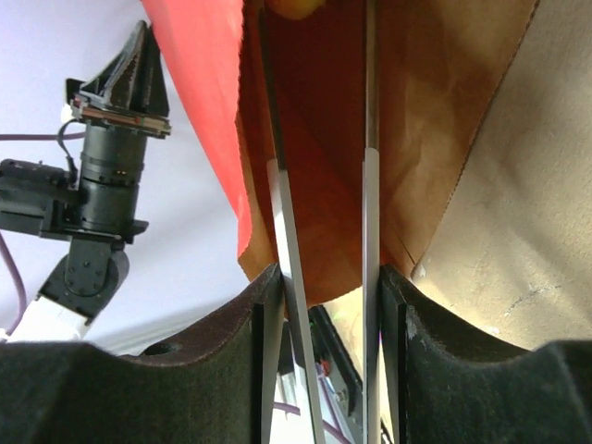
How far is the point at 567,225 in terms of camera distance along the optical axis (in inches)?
4.39

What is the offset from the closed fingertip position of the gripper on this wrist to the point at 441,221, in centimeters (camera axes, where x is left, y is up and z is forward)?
(-5.4, 1.8, 3.0)

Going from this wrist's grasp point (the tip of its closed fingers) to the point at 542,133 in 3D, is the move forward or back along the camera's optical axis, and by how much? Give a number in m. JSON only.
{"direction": "back", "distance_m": 0.037}

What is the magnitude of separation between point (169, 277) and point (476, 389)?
0.76m

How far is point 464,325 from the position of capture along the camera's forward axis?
0.08 m

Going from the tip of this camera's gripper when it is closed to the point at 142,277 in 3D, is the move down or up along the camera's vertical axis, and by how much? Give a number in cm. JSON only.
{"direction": "down", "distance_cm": 8.0}

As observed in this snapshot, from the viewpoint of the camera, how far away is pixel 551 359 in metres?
0.03

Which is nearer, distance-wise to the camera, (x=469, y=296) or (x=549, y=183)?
(x=549, y=183)

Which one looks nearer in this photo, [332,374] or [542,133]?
[542,133]

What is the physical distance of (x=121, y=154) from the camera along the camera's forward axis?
0.41 meters

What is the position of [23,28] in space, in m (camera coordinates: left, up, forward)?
(0.301, 0.215, 0.474)

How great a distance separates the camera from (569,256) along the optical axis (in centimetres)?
11.4

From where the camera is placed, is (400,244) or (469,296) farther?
(400,244)

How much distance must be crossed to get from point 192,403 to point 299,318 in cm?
7.6

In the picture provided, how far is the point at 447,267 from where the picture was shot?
18.4 cm

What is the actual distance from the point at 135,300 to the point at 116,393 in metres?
0.78

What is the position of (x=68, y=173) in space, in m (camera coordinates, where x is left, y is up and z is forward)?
(0.233, 0.050, 0.434)

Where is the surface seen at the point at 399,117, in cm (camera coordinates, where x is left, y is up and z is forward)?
(-4.9, 4.9, 18.5)

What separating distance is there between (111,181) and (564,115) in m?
0.41

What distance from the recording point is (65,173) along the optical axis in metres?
0.43

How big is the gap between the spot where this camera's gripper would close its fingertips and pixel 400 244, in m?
0.09

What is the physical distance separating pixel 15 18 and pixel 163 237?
13.88 inches

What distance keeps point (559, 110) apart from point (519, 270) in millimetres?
59

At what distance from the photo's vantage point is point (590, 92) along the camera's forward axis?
0.310 ft

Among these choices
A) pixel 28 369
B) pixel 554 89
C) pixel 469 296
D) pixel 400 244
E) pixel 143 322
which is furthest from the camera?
pixel 143 322

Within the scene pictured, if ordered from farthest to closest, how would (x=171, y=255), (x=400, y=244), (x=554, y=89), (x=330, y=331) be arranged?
(x=171, y=255) → (x=330, y=331) → (x=400, y=244) → (x=554, y=89)

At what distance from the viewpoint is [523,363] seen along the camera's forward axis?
0.04 metres
